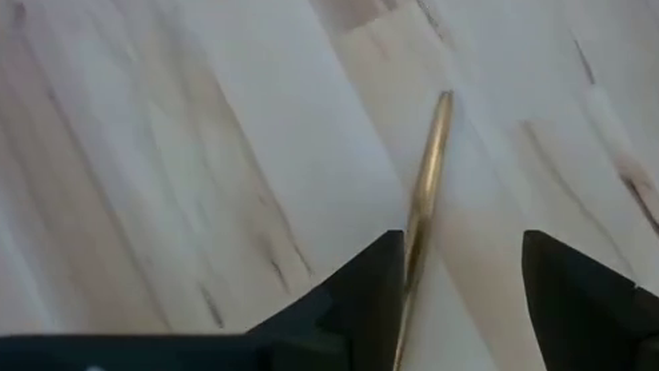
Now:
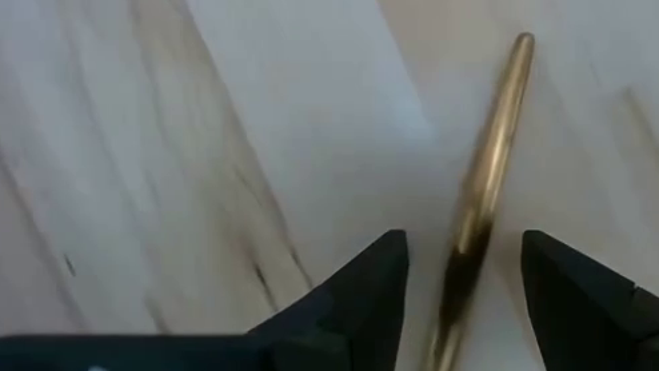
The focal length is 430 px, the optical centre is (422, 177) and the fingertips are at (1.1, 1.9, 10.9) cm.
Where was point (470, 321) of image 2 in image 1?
[420, 295]
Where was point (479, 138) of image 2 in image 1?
[420, 162]
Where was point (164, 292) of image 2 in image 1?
[212, 282]
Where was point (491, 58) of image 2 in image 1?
[426, 106]
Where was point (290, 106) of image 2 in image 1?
[290, 147]
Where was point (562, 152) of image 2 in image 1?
[479, 169]
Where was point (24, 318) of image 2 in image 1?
[117, 300]
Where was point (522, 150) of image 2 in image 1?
[450, 171]
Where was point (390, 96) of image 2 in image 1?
[358, 137]
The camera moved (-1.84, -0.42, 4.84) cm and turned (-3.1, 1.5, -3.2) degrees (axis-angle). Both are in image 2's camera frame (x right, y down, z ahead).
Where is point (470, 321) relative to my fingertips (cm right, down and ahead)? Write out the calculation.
Same point in image 1: (420, 295)
Lens distortion: small
Corrected for the turn = (420, 295) rotated by (3.1, -1.5, 3.2) degrees = (403, 270)
Shift in x = 403 - 470 = -67 px
Pixels from centre = 403 - 422 = -19 px
Depth = (focal length · move right - pixels from centre · move ahead) / shift = (430 · (-1.84) - (-19) · 4.84) / (-67) = (-791.2 - (-91.96)) / (-67) = -699.24 / (-67) = 10.4 cm
Right of the camera = (x - centre x) · depth / focal length = (470 - 422) · 10.4 / 430 = 1.2 cm
Down from the camera = (y - centre y) · depth / focal length = (321 - 177) · 10.4 / 430 = 3.5 cm
From the fingertips = (right, down, depth) - fingertips = (1.2, 3.5, 10.4) - (1.1, 1.9, 10.9) = (0.1, 1.6, -0.5) cm
Between the fingers? maybe
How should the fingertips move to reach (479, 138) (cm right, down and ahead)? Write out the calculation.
Same point in image 1: (420, 162)
Lens distortion: small
Corrected for the turn = (420, 162) rotated by (3.1, -1.5, 3.2) degrees = (410, 138)
Shift in x = 410 - 479 = -69 px
Pixels from centre = 410 - 422 = -12 px
Depth = (focal length · move right - pixels from centre · move ahead) / shift = (430 · (-1.84) - (-12) · 4.84) / (-69) = (-791.2 - (-58.08)) / (-69) = -733.12 / (-69) = 10.6 cm
Right of the camera = (x - centre x) · depth / focal length = (479 - 422) · 10.6 / 430 = 1.4 cm
Down from the camera = (y - centre y) · depth / focal length = (138 - 177) · 10.6 / 430 = -1.0 cm
From the fingertips = (right, down, depth) - fingertips = (1.4, -1.0, 10.6) - (1.1, 1.9, 10.9) = (0.3, -2.9, -0.3) cm
Between the fingers? no
